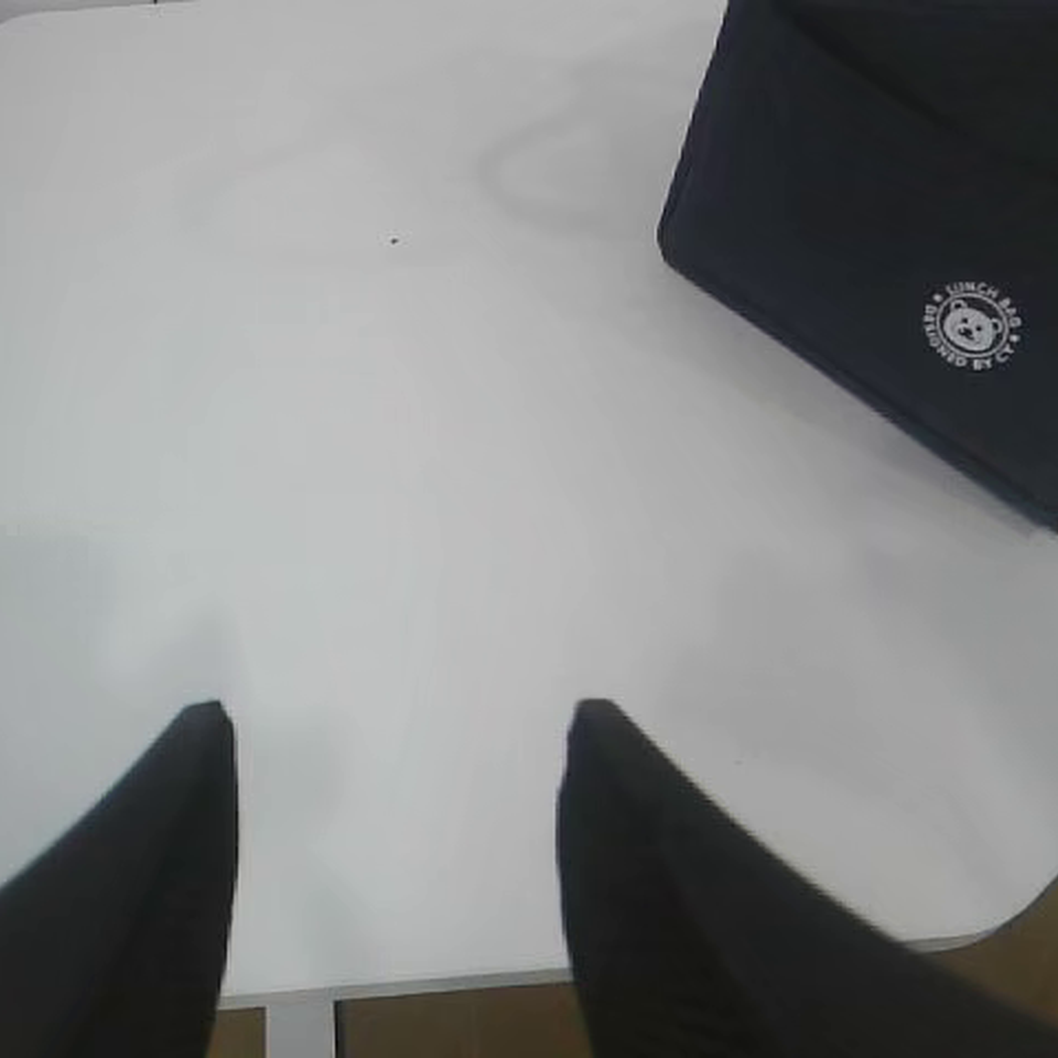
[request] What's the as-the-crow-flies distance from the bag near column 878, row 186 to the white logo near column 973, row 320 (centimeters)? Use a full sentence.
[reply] The distance separating the bag near column 878, row 186 and the white logo near column 973, row 320 is roughly 5.3 cm.
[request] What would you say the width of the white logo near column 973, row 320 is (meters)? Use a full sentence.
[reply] Side to side, the width of the white logo near column 973, row 320 is about 0.030 m.
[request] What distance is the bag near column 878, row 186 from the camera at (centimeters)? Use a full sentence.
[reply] The bag near column 878, row 186 has a depth from the camera of 35.6 cm.
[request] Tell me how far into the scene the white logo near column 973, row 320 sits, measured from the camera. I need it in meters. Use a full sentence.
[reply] Relative to the camera, the white logo near column 973, row 320 sits at a depth of 0.354 m.
